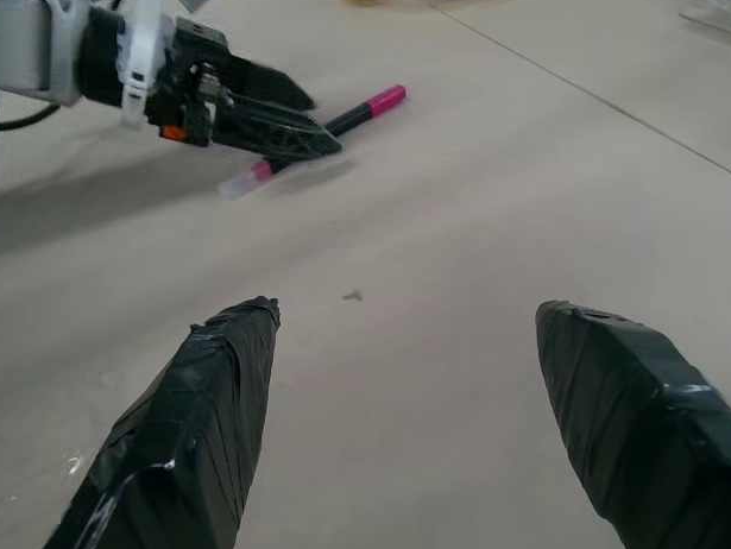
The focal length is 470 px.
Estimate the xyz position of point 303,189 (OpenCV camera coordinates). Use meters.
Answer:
(-0.034, -0.047, 0.259)

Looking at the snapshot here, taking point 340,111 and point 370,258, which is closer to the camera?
point 370,258

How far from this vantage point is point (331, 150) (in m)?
0.275

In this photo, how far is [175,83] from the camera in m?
0.237

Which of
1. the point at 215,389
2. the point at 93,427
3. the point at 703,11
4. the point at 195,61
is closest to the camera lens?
the point at 215,389

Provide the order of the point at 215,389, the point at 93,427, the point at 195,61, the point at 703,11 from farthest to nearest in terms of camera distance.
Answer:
the point at 703,11
the point at 195,61
the point at 93,427
the point at 215,389

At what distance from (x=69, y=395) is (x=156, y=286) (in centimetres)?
6.0

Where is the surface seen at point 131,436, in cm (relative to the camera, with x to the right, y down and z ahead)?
(-2.9, 2.0, 5.8)

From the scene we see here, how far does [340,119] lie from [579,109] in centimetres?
14.0

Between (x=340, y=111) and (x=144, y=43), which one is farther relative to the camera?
(x=340, y=111)

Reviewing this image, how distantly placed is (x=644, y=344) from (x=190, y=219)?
23.5 cm

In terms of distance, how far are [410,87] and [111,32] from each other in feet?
0.584

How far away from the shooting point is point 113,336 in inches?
8.30

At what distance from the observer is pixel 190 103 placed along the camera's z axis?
0.241 metres

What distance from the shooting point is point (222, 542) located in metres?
0.066

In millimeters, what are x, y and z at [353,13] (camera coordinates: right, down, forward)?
(-11, -232, 415)

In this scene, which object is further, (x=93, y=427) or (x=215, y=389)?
(x=93, y=427)

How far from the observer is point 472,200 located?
0.233 m

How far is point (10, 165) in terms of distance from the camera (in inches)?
12.77

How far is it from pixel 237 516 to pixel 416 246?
0.161 meters

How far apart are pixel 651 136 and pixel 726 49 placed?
108mm

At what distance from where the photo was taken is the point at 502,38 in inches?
13.58

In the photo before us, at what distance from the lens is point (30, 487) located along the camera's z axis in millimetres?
171
